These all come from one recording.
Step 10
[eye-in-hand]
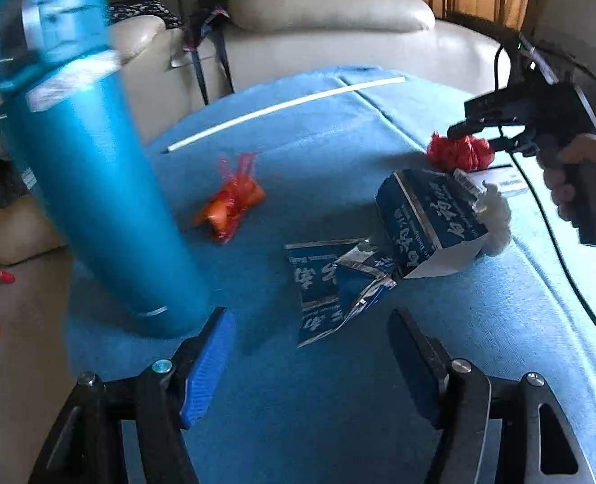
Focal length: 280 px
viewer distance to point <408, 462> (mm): 111
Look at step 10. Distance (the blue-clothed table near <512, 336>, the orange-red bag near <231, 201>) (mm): 261
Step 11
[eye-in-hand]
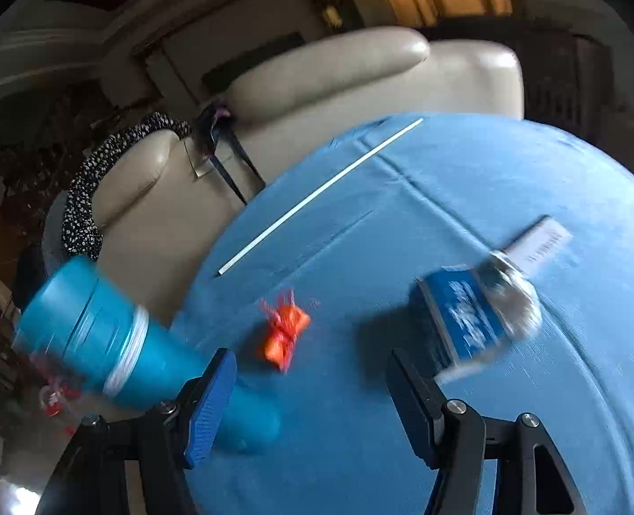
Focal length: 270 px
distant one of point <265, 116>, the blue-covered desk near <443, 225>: point <265, 116>
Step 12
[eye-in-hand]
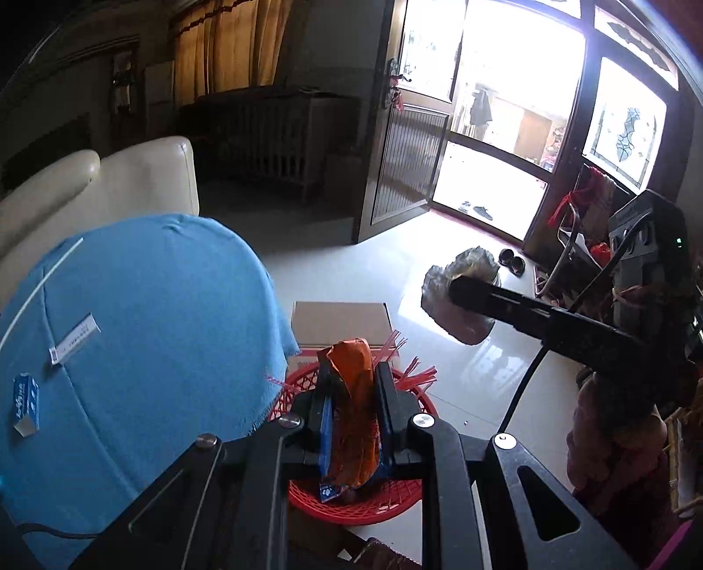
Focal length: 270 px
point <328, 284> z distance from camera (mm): 1335
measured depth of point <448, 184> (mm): 2149
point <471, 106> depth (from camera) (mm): 1750
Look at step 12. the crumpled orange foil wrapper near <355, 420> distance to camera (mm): 106
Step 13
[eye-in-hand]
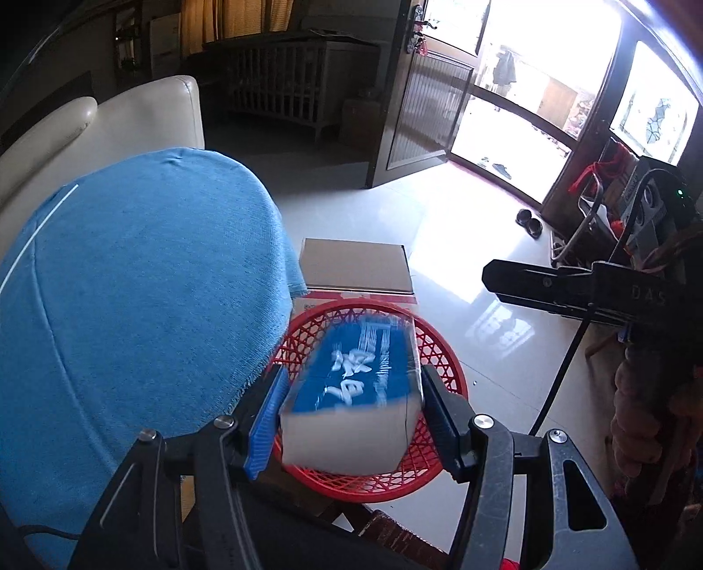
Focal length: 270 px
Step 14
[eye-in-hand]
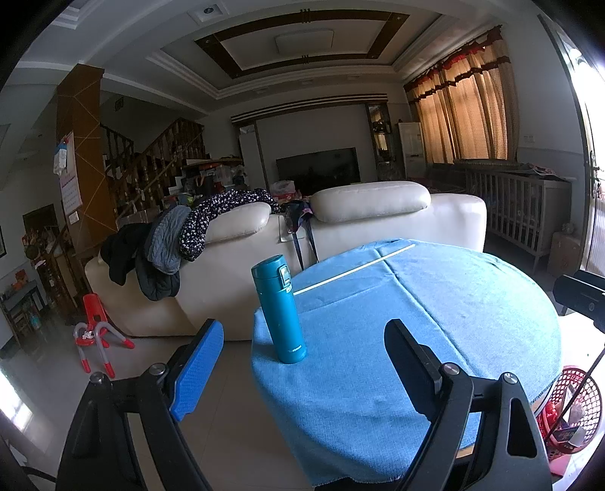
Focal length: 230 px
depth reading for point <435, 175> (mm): 3481
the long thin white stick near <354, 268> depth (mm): 781
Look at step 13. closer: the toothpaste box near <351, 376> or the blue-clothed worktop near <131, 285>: toothpaste box
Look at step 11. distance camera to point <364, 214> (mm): 388
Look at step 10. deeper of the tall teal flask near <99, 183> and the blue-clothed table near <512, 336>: blue-clothed table
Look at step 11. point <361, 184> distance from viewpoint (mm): 447
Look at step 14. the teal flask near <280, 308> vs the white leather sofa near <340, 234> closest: teal flask
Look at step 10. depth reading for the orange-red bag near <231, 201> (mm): 240
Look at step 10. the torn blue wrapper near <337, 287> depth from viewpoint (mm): 174
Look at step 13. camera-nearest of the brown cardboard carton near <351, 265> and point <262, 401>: point <262, 401>
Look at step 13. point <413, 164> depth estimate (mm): 1562
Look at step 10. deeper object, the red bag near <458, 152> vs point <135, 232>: red bag near <458, 152>
